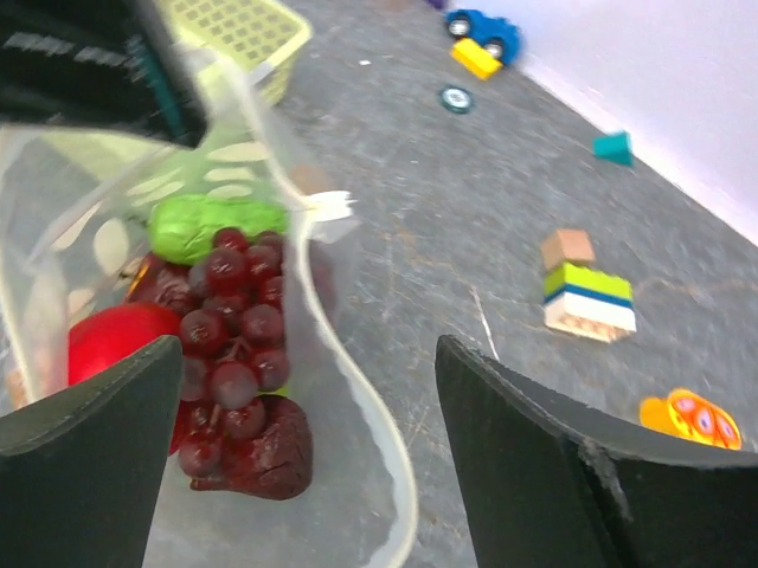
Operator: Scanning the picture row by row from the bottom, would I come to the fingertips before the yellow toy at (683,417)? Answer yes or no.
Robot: no
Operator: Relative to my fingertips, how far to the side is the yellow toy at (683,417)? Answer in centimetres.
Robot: 29.5 centimetres to the right
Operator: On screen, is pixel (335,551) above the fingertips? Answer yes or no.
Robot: no
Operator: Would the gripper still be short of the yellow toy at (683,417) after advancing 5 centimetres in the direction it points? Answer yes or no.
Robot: yes
